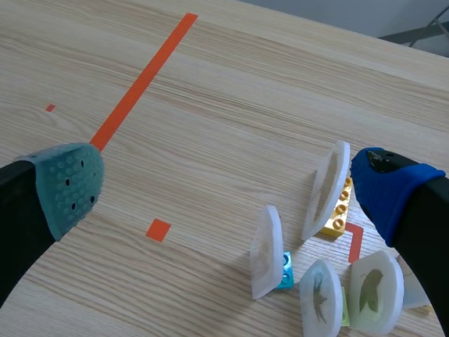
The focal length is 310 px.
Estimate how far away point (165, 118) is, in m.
0.389
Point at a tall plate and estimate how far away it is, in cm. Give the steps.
Location: (330, 180)
Endpoints: (307, 239), (342, 141)
Apparent size = sqrt((342 - 307)^2 + (239 - 141)^2) = 104 px
Actual size: about 10.1 cm
Distance from the camera = focal length * actual size / apparent size = 310 * 10.1 / 104 = 30.1 cm
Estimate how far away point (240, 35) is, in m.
0.473
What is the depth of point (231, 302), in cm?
29.1
